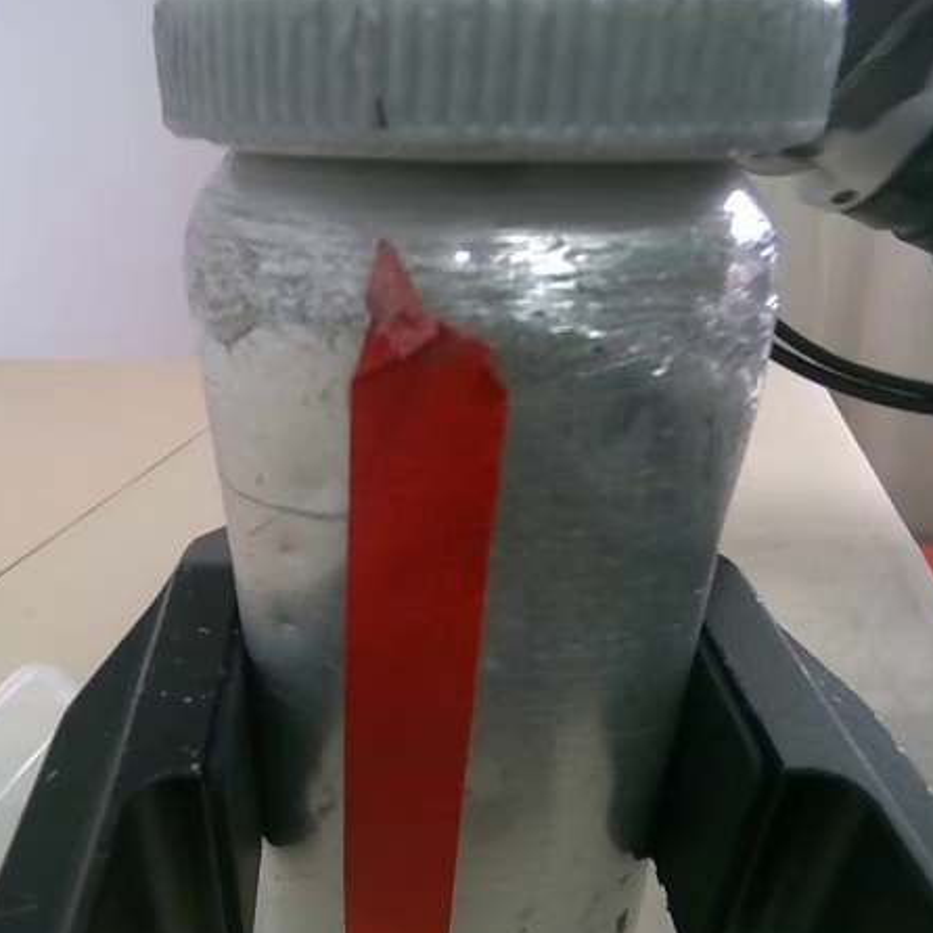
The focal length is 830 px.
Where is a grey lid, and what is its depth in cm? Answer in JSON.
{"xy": [670, 101], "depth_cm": 5.3}
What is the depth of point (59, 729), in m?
0.064
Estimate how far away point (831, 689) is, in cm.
6.6
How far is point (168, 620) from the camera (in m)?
0.073
